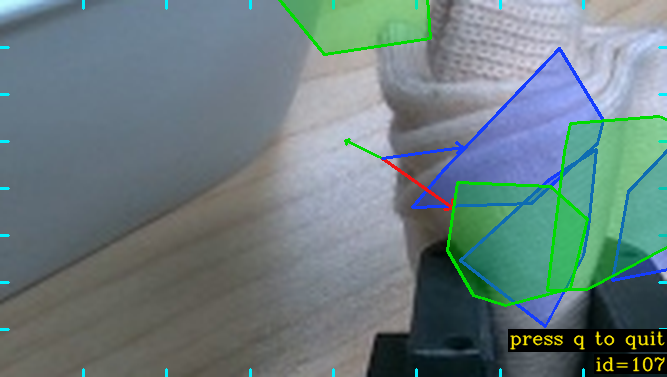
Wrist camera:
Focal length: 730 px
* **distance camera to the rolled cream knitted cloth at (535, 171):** 8.0 centimeters
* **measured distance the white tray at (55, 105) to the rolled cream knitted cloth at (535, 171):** 6.6 centimeters
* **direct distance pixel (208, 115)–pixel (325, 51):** 6.7 centimeters
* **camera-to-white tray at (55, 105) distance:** 10.6 centimeters
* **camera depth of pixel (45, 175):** 12.0 centimeters
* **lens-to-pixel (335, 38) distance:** 20.1 centimeters
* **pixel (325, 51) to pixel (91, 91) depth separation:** 8.8 centimeters
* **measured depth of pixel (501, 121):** 8.0 centimeters
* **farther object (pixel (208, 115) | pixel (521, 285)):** Pixel (208, 115)
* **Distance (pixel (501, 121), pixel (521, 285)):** 2.0 centimeters
